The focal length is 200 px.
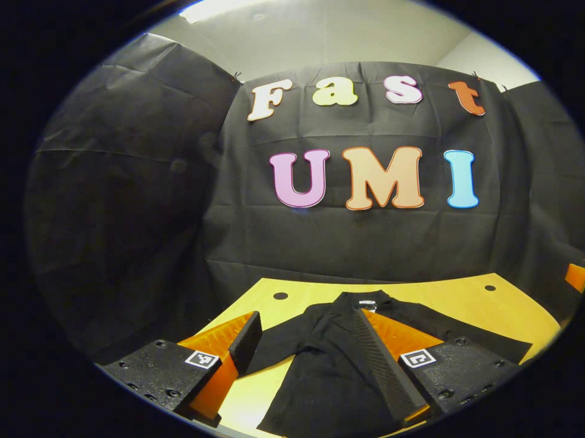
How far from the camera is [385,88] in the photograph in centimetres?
62.8

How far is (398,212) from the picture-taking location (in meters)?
0.699

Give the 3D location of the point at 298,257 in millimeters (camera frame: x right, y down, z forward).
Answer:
(28, 205, 883)

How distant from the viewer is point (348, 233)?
0.790 m

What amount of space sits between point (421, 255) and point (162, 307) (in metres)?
1.144

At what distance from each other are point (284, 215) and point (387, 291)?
1.877ft

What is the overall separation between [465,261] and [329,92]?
112.1 centimetres

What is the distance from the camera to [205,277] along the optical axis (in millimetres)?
946

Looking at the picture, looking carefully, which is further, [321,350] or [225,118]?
[225,118]

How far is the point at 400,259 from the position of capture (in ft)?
2.335

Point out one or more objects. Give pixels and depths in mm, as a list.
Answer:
- yellow table (456, 298): 380 mm
- black long-sleeved garment (334, 365): 264 mm

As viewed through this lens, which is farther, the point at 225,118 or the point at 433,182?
the point at 225,118

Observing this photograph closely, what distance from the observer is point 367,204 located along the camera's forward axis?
0.741 metres

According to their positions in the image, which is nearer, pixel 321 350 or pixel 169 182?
pixel 321 350

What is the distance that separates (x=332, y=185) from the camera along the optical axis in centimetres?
79.7

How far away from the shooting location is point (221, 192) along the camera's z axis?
3.182 ft

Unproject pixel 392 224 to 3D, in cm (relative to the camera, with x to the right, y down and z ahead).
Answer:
(40.9, 2.4, 71.3)

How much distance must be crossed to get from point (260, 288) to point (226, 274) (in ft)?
1.348
